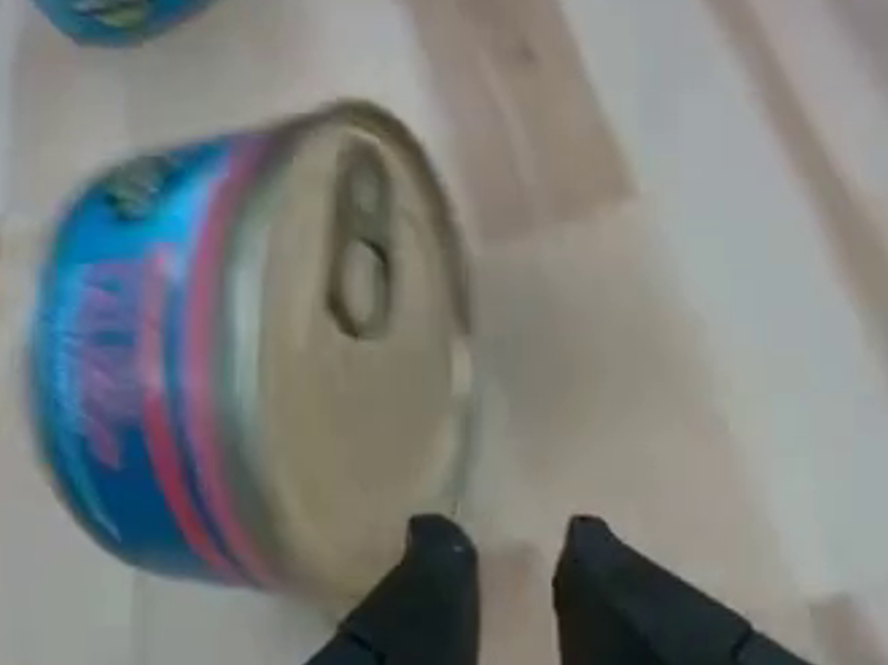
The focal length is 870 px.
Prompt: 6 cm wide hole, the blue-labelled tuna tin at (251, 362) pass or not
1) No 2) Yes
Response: 1

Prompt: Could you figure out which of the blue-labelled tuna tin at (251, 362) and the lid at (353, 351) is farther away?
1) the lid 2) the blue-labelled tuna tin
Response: 1

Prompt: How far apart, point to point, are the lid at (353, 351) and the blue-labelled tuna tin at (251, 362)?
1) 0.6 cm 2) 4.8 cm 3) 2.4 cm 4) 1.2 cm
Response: 3

